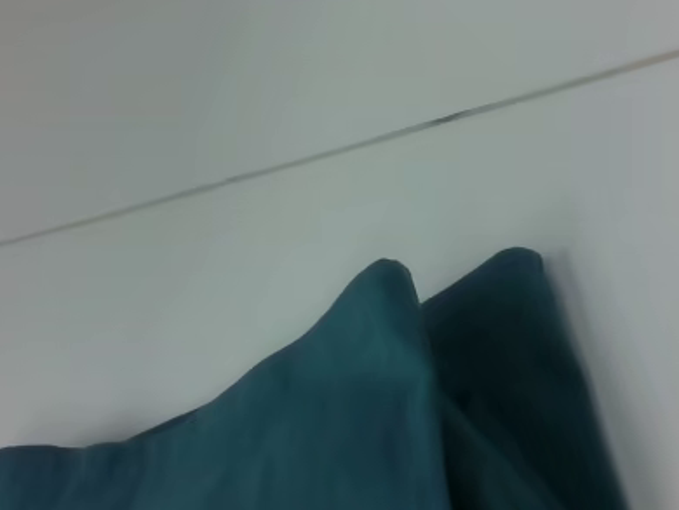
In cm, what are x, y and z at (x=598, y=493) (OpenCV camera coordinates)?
(7.5, 6.9, 30.9)

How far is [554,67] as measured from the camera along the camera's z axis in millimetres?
403

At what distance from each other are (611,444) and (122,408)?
0.222 metres

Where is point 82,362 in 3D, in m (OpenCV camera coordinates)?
(-0.119, 0.050, 0.486)

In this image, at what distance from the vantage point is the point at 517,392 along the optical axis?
1.111 ft

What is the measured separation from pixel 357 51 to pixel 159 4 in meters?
0.170

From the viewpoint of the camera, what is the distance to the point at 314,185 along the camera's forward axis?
1.477 feet

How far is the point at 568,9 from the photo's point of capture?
0.412 metres

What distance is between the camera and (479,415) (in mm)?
341

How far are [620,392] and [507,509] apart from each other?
51 millimetres

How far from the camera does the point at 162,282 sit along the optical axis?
18.85 inches

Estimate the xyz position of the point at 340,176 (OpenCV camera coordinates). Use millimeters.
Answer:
(0, -33, 444)

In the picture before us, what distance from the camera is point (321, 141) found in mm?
460

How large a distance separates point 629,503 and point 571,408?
0.034 metres

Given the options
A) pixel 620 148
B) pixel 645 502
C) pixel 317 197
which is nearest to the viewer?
pixel 645 502

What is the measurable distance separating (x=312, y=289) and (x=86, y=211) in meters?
0.174

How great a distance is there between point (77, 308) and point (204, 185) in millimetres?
88

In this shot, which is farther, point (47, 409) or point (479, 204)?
point (47, 409)

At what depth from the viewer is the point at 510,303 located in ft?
1.160

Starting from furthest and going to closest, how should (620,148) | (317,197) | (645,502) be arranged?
1. (317,197)
2. (620,148)
3. (645,502)

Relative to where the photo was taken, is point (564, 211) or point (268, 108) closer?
point (564, 211)

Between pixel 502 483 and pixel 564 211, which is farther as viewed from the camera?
pixel 564 211

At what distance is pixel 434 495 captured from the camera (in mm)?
307
